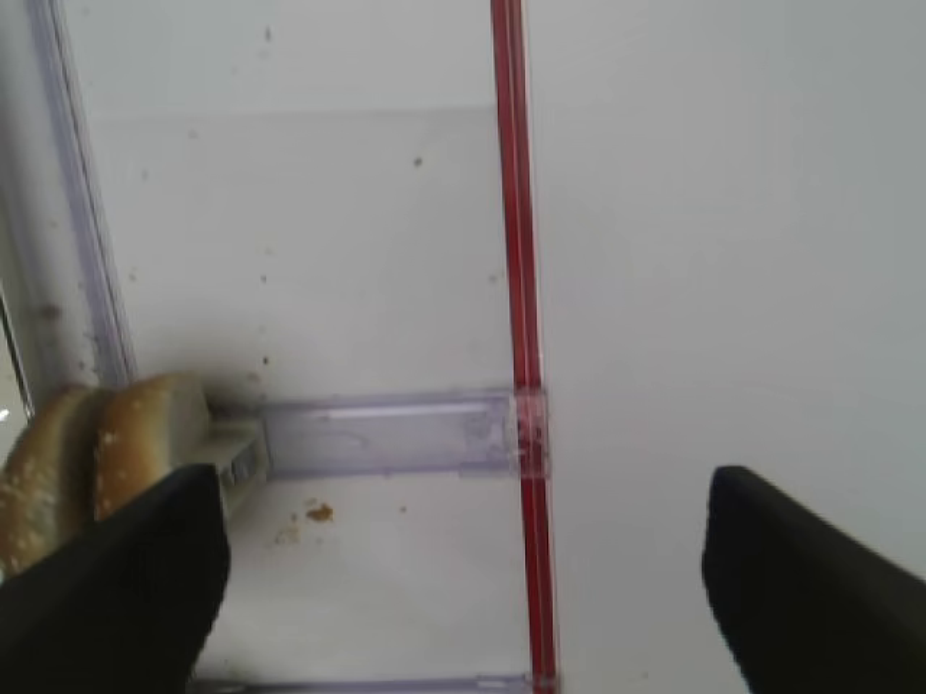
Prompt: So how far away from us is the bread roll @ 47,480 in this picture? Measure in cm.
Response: Approximately 20.1 cm.

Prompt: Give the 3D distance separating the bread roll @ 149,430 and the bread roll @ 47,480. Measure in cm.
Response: The distance is about 2.9 cm.

